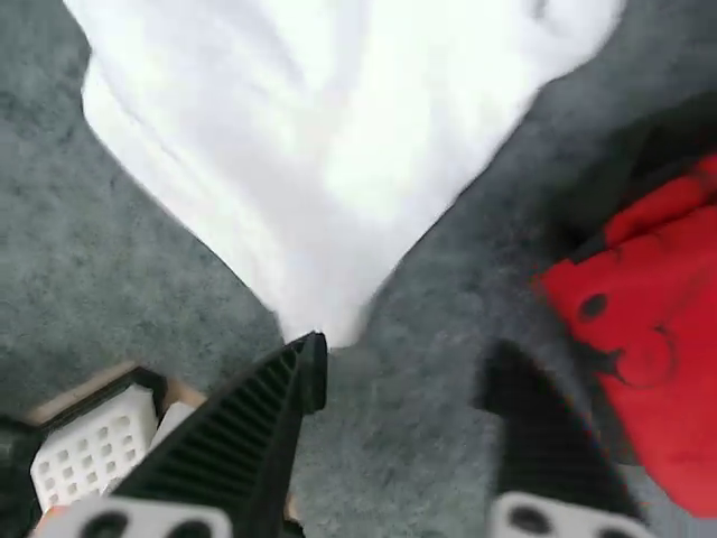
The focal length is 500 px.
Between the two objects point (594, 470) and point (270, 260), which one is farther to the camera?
point (270, 260)

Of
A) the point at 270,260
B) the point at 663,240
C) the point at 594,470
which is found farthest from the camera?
the point at 270,260

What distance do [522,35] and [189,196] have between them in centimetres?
14.0

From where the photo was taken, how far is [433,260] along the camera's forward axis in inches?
8.48

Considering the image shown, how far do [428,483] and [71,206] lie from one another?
8.16 inches

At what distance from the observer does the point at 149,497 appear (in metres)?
0.080

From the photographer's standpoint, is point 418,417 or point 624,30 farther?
point 418,417

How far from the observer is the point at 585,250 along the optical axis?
0.183 metres

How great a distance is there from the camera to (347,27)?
0.597 ft

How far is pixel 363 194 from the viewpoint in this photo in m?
0.203

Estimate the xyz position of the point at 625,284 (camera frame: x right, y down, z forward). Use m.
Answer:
(0.091, 0.005, 0.180)

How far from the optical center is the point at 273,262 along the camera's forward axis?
8.32 inches

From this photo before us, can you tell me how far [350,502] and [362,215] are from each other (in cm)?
14.9

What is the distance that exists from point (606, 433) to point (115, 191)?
24.5 centimetres

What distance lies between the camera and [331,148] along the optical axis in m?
0.197

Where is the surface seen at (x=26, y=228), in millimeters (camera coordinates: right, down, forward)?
(-137, -17, 201)

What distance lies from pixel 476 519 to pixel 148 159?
0.769ft

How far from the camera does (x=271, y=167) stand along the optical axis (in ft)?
0.650

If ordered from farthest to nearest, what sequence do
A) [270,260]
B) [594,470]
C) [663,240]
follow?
[270,260] → [663,240] → [594,470]

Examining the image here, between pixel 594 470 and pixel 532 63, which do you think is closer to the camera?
pixel 594 470

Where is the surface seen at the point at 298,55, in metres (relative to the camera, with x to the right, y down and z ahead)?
(-0.026, -0.078, 0.185)

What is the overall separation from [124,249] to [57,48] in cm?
7.6

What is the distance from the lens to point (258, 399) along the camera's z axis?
106 millimetres
